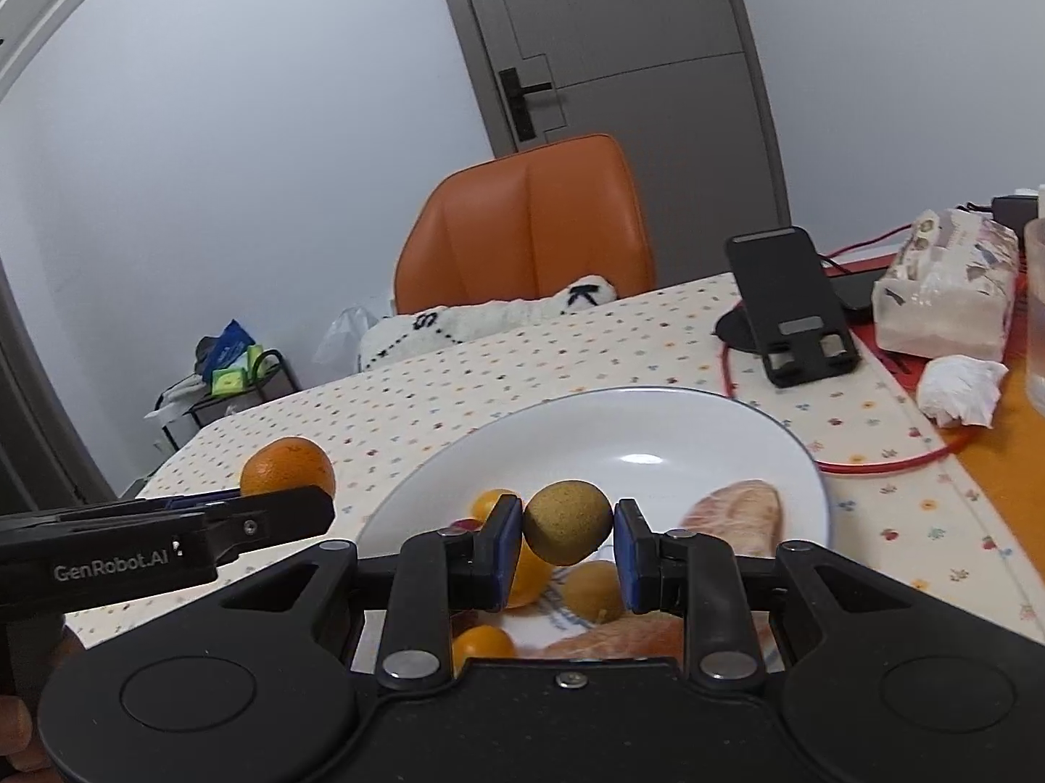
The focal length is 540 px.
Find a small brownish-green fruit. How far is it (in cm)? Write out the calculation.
Position in the image: (567, 523)
Edges: (529, 546), (605, 495)
Span in the image = √((605 - 529)² + (546 - 495)²) = 92 px
Real span ≈ 2.3 cm
Distance from the camera = focal length · real span / span in the image = 540 · 2.3 / 92 = 13.5 cm
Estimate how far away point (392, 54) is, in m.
1.430
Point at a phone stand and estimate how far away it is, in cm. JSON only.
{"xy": [795, 307], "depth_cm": 33.7}
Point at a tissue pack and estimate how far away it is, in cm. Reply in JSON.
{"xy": [948, 286], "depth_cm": 25.8}
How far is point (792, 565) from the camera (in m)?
0.083
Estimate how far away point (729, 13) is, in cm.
136.8
